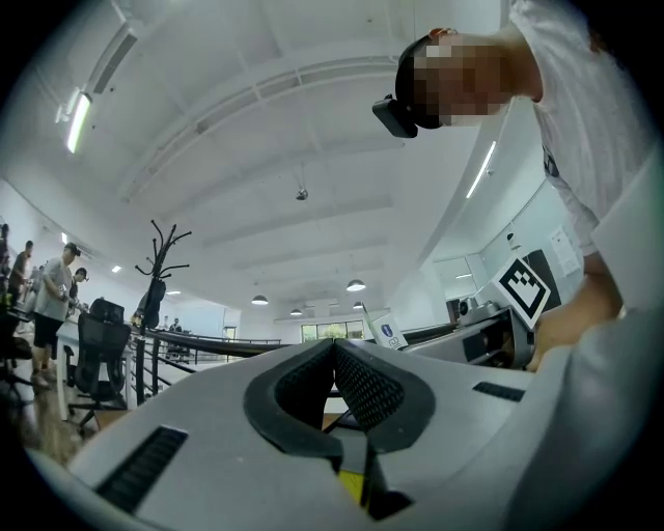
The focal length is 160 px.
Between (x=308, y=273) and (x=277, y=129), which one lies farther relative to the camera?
(x=308, y=273)

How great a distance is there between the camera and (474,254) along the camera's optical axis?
364.5 centimetres

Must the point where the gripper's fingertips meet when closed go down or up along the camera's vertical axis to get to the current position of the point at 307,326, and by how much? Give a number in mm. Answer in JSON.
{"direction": "down", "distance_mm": 2722}

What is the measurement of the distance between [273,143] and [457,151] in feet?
9.195

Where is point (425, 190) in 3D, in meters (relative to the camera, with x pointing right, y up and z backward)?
(1.614, 1.330, -2.372)

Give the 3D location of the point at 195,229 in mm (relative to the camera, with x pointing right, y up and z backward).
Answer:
(-4147, 1093, -3772)

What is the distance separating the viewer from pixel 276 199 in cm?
338.5

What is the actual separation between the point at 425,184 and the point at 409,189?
2.411 ft

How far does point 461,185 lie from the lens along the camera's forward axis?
1.526 meters

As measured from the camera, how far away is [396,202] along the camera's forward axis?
3756mm

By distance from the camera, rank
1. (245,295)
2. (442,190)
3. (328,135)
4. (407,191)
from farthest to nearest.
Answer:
1. (245,295)
2. (407,191)
3. (328,135)
4. (442,190)

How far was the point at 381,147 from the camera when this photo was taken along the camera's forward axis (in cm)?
248.2

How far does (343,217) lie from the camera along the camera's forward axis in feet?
13.181

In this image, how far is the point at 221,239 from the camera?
4.297 metres

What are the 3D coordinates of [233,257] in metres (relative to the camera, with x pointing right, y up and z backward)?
(-3.642, 0.304, -5.185)

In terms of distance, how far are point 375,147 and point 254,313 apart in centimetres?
745.2

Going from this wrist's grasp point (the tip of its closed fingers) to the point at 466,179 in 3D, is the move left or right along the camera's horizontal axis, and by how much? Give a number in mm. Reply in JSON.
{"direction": "right", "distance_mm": 1615}

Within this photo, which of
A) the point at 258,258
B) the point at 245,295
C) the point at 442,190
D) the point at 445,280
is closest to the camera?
the point at 442,190

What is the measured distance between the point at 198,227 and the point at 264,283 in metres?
3.444

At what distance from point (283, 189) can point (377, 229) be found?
2841 mm

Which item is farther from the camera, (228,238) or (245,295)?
(245,295)

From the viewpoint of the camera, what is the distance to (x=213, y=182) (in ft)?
8.718

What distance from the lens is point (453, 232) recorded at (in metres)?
3.492

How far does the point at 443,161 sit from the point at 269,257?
214.58 inches

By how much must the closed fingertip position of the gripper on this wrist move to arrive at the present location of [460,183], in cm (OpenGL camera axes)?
(155.2, 108.1, -139.0)

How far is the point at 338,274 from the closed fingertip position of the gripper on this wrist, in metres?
6.163

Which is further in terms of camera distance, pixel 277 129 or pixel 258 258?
pixel 258 258
